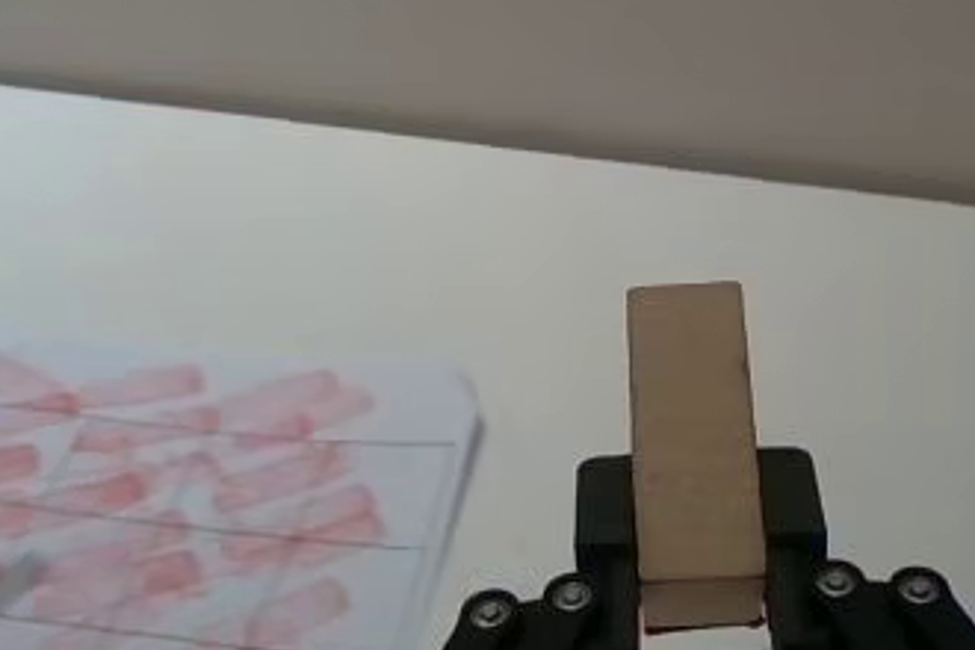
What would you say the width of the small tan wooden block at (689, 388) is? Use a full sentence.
Edge to edge, the small tan wooden block at (689, 388) spans 1.7 cm.
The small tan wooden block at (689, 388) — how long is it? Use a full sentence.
The physical length of the small tan wooden block at (689, 388) comes to roughly 4.8 cm.
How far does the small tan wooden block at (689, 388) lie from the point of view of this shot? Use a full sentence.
The small tan wooden block at (689, 388) has a depth from the camera of 16.8 cm.
